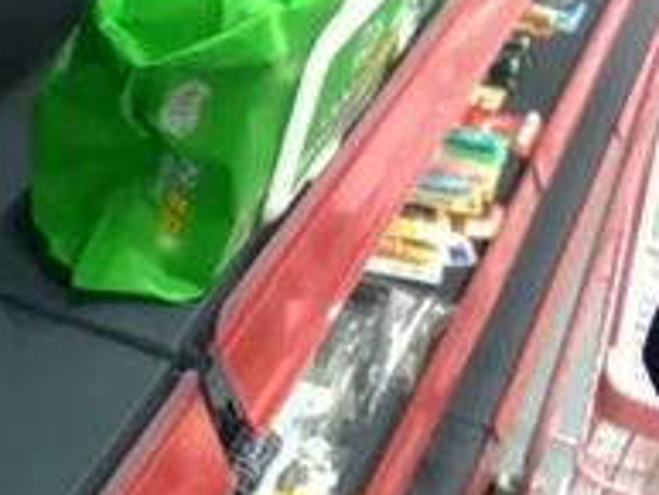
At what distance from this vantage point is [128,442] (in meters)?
0.333

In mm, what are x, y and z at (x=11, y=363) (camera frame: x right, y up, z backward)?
(-103, -37, -352)

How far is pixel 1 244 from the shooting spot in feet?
1.311

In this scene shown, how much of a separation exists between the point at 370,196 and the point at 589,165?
1105 millimetres

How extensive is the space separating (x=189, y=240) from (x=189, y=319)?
2.6 cm

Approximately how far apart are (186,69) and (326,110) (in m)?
0.076

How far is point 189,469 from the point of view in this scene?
1.139 ft

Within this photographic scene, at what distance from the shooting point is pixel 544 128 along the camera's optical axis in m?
1.278

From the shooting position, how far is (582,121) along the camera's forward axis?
160.6cm

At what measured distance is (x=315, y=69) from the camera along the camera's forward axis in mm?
356

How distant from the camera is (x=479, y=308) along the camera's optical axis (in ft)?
3.597

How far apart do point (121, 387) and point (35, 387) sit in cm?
2.7

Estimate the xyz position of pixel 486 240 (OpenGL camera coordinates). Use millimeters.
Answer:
(143, 5, -1120)

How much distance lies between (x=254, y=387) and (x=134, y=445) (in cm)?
6.5

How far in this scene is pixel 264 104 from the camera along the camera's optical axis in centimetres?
33.6

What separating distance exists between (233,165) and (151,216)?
3.6 cm

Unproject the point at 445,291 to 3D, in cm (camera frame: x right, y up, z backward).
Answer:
(9.9, -4.1, -104.6)

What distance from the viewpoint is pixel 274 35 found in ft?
1.067
